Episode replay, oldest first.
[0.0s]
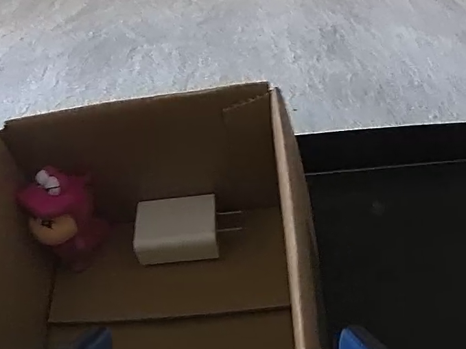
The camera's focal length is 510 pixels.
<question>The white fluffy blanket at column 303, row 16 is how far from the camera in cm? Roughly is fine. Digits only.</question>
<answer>45</answer>
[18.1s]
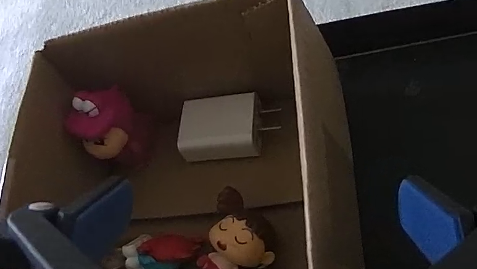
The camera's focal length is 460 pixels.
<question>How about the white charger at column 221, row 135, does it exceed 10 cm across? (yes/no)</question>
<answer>no</answer>
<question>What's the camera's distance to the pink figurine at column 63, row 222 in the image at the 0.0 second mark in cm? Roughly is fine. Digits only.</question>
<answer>26</answer>
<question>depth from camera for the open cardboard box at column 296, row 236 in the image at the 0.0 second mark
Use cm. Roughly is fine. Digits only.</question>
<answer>19</answer>
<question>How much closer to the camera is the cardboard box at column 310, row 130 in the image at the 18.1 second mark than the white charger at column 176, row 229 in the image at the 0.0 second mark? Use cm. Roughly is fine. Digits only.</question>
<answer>11</answer>
